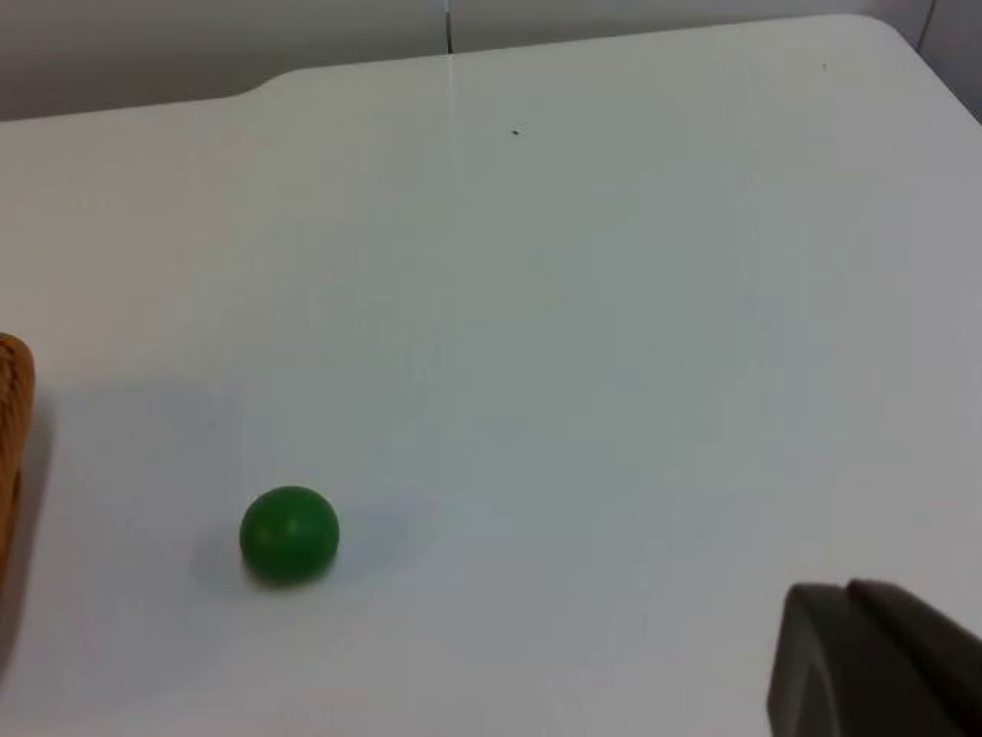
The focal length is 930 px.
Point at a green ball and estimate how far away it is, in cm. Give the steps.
Position in the image: (287, 533)
Edges: (240, 535), (338, 535)
Apparent span = 338 - 240 = 98 px
Actual span ≈ 4.4 cm
Distance from the camera = focal length × actual span / apparent span = 930 × 4.4 / 98 = 41.8 cm
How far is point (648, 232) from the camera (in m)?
0.606
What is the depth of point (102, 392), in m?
0.522
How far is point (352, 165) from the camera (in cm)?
66.0
